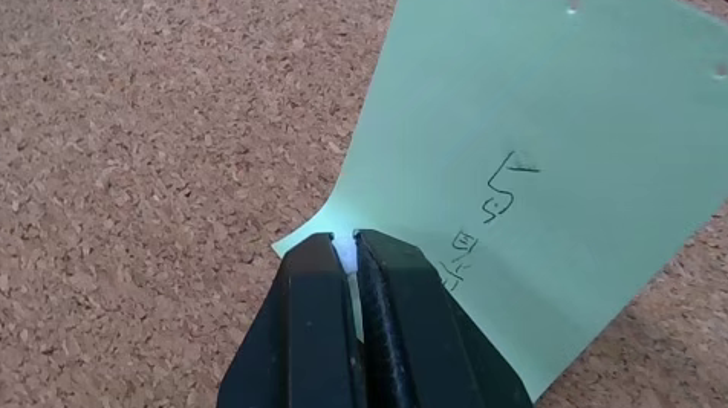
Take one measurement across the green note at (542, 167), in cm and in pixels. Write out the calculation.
True size ≈ 4.9 cm
Opposite edges: (373, 81), (685, 239)
Size in pixels = √((685 - 373)² + (239 - 81)²) = 350 px
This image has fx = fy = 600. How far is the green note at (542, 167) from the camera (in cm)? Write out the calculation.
Distance = focal length · true size / size in pixels = 600 · 4.9 / 350 = 8.4 cm
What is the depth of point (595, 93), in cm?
7.6
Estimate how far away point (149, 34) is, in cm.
14.8
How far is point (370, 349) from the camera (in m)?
0.081
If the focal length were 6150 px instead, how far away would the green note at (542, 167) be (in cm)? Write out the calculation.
Distance = focal length · true size / size in pixels = 6150 · 4.9 / 350 = 86.1 cm
